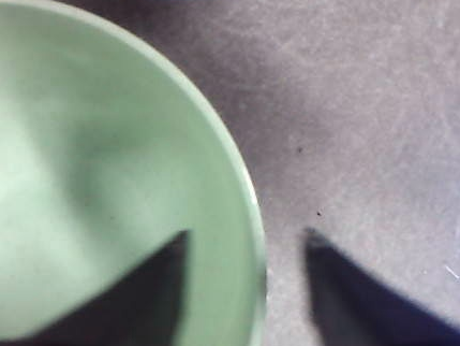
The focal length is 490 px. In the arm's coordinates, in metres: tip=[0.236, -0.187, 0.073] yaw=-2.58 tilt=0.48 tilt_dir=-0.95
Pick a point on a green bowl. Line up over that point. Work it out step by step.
Green bowl: at (36, 168)
Spot straight below the gripper: (247, 245)
Error right in the picture: about -0.088 m
Error up in the picture: about 0.027 m
Picture right, in the arm's axes = (cos(yaw), sin(yaw)) = (cos(-2.58), sin(-2.58)) = (-0.846, -0.533)
Picture up, in the arm's axes = (-sin(yaw), cos(yaw)) = (0.533, -0.846)
Move = error right * picture right + error up * picture up = -0.088 * (-0.846, -0.533) + 0.027 * (0.533, -0.846) = (0.089, 0.024) m
Goal = tip + move = (0.236, -0.187) + (0.089, 0.024) = (0.325, -0.163) m
Length of the move = sqrt(0.089^2 + 0.024^2) = 0.092 m
Already lined up (within 0.02 m)? 0.092 >= 0.02, so no
